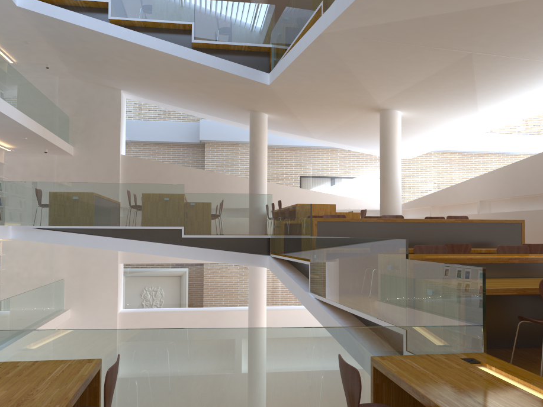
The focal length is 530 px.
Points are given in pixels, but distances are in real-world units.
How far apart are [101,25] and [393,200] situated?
20.8 ft

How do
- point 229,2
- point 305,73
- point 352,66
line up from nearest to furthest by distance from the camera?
point 352,66, point 305,73, point 229,2

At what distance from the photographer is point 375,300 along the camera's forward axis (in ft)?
16.6

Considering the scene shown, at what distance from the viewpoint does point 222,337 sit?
325cm

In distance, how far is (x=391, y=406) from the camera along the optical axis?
3175 mm

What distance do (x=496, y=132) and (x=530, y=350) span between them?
6.54 meters

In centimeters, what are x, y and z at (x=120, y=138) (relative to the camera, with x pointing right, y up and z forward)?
(-391, 169, 1371)

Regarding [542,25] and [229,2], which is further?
[229,2]

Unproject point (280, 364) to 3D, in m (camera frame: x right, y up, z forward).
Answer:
(0.06, -1.00, 3.26)

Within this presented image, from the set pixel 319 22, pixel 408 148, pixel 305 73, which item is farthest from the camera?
pixel 408 148

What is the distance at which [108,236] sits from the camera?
958cm

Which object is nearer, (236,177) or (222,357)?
(222,357)

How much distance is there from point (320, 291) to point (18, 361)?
13.9 ft

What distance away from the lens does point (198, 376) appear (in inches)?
127

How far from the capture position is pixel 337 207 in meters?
14.5

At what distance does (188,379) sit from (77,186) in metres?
6.86

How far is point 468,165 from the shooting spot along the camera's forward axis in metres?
11.1

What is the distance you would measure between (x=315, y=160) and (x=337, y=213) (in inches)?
191

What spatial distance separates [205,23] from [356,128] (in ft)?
14.9

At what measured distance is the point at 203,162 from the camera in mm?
14308

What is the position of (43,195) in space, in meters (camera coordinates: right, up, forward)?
(-3.96, 0.14, 9.21)

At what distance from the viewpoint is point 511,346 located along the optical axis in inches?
176

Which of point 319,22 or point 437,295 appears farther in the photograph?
point 319,22
